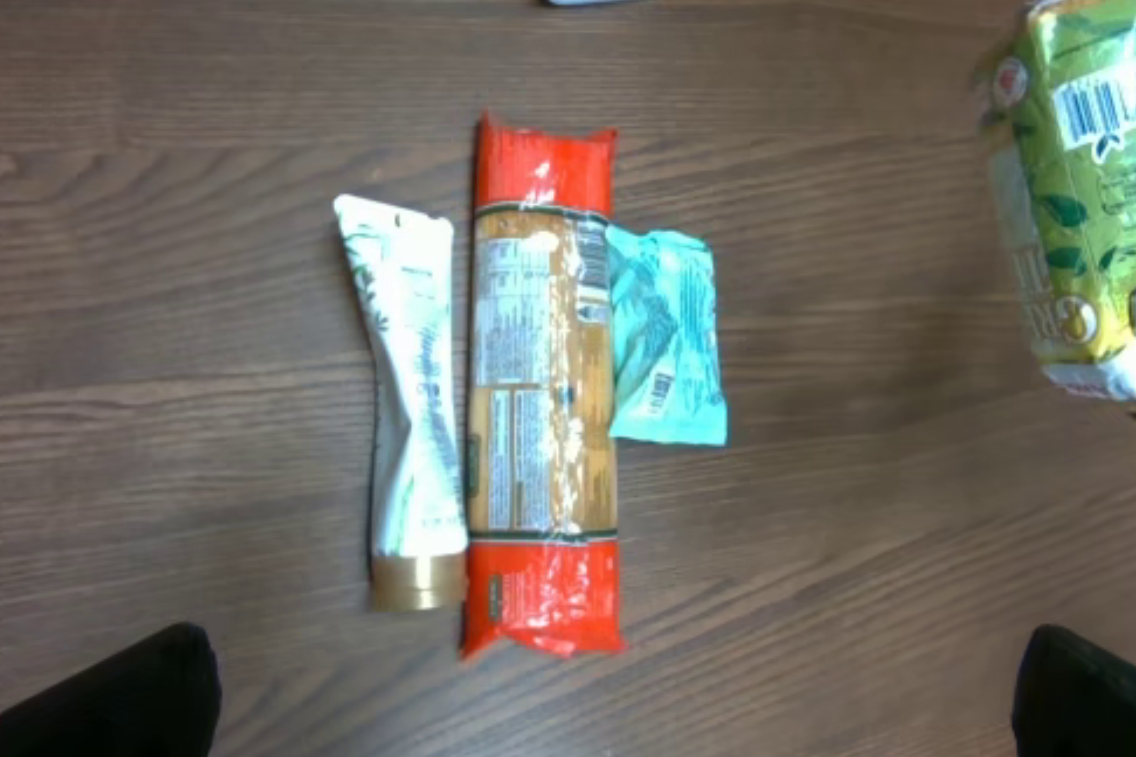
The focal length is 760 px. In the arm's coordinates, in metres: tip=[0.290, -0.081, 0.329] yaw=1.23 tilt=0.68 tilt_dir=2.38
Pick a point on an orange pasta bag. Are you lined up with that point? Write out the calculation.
Orange pasta bag: at (541, 452)
Spot straight below the gripper: (412, 553)
Error right in the image ~ 0.064 m
Error up in the image ~ 0.052 m
Image right, in the arm's axes = (cos(yaw), sin(yaw)) = (cos(1.23), sin(1.23)) = (0.334, 0.942)
Image up, in the arm's axes = (-sin(yaw), cos(yaw)) = (-0.942, 0.334)
Move = error right * image right + error up * image up = 0.064 * (0.334, 0.942) + 0.052 * (-0.942, 0.334) = (-0.028, 0.078) m
Goal = tip + move = (0.290, -0.081) + (-0.028, 0.078) = (0.262, -0.003) m
Length of the move = sqrt((-0.028)**2 + 0.078**2) = 0.083 m
Lined up (within 0.02 m)? 0.083 >= 0.02, so no
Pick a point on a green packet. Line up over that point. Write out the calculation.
Green packet: at (1102, 153)
Spot straight below the gripper: (412, 553)
Error right in the image ~ 0.195 m
Error up in the image ~ 0.137 m
Image right, in the arm's axes = (cos(yaw), sin(yaw)) = (cos(1.23), sin(1.23)) = (0.334, 0.942)
Image up, in the arm's axes = (-sin(yaw), cos(yaw)) = (-0.942, 0.334)
Move = error right * image right + error up * image up = 0.195 * (0.334, 0.942) + 0.137 * (-0.942, 0.334) = (-0.064, 0.229) m
Goal = tip + move = (0.290, -0.081) + (-0.064, 0.229) = (0.226, 0.148) m
Length of the move = sqrt((-0.064)**2 + 0.229**2) = 0.238 m
Already lined up (within 0.02 m)? 0.238 >= 0.02, so no
